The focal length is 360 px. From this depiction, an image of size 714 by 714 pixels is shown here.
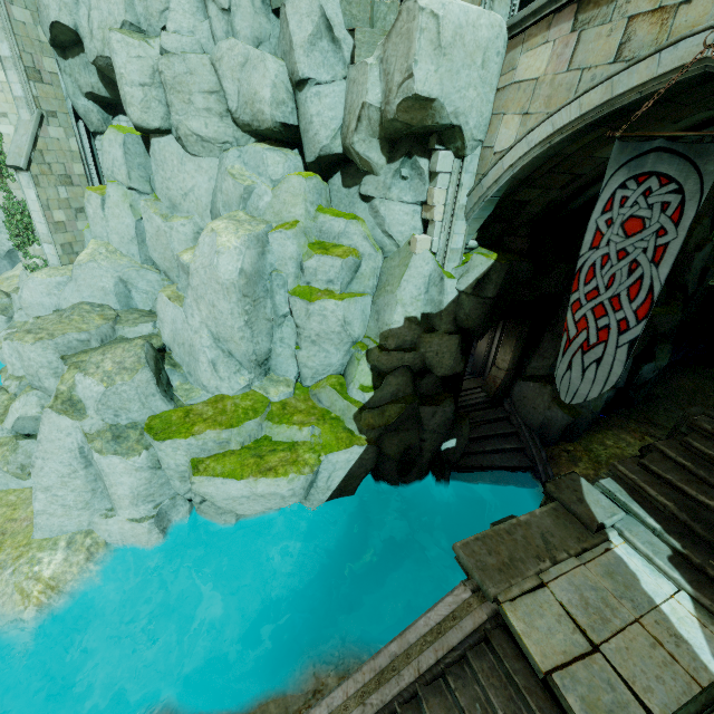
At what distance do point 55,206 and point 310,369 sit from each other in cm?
1201

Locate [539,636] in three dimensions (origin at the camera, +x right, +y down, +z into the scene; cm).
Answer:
(230, 352, 450)

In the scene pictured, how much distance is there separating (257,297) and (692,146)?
32.2 ft

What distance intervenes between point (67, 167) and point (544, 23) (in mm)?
16547

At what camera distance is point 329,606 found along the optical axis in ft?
31.4

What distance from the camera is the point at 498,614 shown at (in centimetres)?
488

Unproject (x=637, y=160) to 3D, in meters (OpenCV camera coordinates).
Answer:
(4.64, -3.26, 5.91)

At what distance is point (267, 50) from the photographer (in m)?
10.4

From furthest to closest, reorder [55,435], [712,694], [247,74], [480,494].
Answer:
[480,494] > [247,74] > [55,435] > [712,694]

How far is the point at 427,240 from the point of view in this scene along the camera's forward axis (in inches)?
404

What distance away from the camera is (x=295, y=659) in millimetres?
8453

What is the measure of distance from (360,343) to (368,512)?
233 inches

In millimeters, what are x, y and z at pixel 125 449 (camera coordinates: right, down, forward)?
(-6155, 2447, 9492)

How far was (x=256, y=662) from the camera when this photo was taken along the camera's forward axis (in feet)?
28.0

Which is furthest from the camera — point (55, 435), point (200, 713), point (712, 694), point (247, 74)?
point (247, 74)

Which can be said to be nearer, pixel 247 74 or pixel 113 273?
pixel 247 74

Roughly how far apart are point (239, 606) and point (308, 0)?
1570 cm

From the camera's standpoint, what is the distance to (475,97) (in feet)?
26.9

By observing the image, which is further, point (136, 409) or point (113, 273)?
point (113, 273)

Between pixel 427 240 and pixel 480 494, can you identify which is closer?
pixel 427 240

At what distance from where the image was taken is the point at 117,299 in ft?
44.3

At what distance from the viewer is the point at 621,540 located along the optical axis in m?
5.80

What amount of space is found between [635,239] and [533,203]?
4.88 meters
